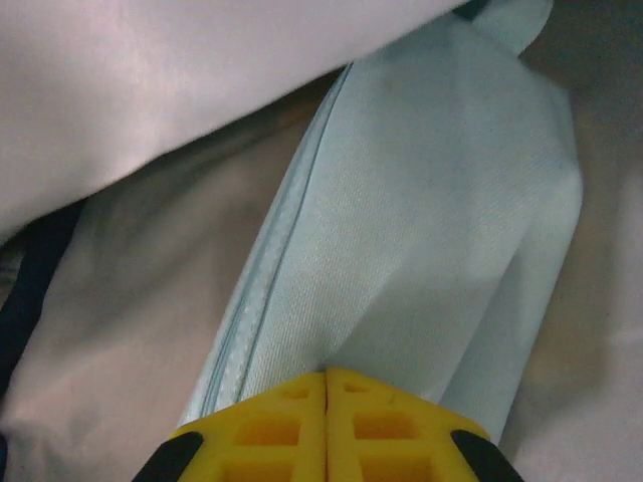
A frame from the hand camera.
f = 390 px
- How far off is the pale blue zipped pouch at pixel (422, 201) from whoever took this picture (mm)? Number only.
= 99
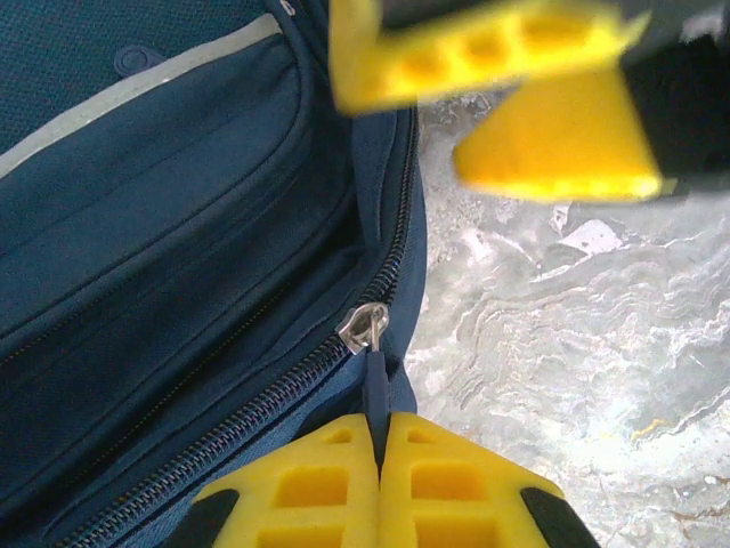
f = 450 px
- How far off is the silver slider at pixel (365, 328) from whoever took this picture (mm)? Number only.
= 103
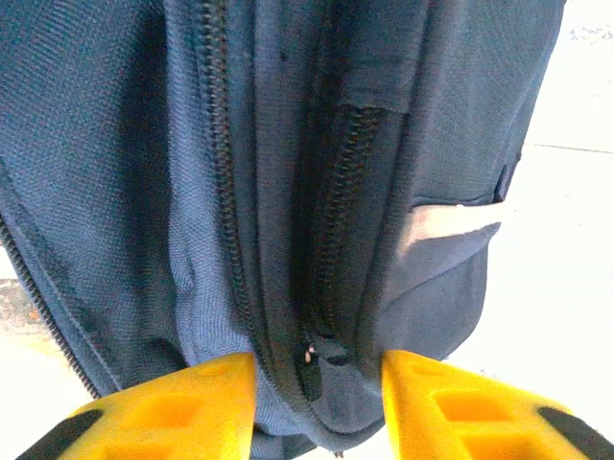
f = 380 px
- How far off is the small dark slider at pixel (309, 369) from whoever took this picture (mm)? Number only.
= 92
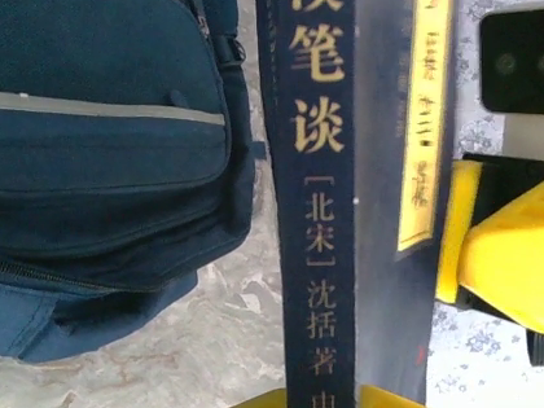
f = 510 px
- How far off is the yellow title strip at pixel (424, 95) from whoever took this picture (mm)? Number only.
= 134
